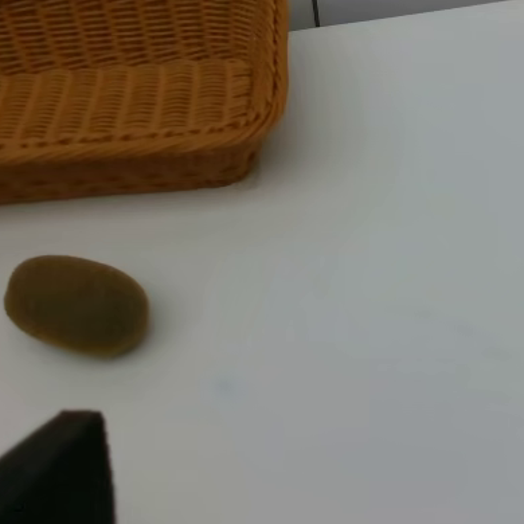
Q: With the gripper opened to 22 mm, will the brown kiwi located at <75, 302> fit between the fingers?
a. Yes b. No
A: b.
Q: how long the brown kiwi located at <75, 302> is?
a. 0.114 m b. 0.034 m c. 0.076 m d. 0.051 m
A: c.
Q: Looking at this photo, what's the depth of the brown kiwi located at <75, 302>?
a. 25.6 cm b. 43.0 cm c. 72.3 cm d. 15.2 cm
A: b.
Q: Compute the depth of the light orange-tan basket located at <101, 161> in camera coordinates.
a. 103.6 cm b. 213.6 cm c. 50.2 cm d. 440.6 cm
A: c.
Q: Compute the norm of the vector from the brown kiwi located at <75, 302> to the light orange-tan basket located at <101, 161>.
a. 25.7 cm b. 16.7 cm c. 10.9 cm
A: c.
